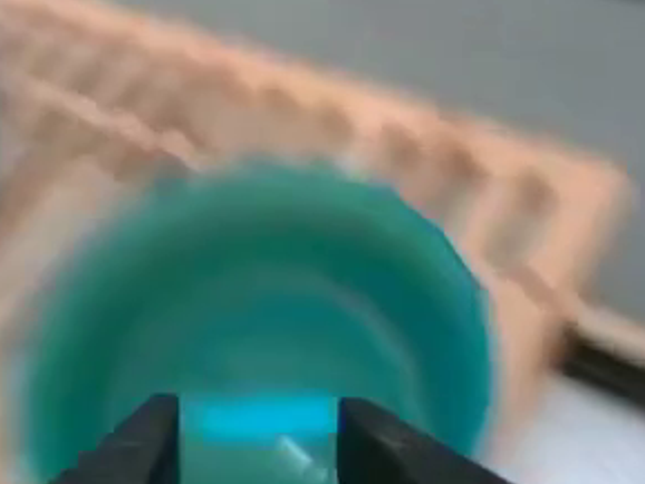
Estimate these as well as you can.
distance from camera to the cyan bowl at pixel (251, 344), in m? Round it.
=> 0.21
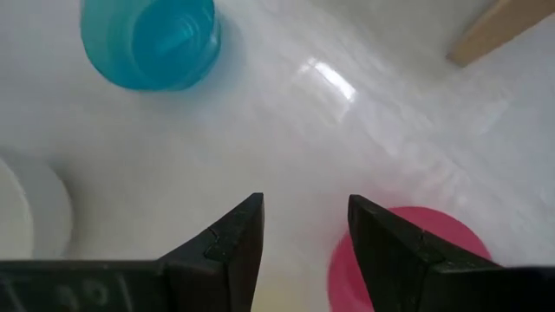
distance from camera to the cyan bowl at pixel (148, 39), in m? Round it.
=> 0.26
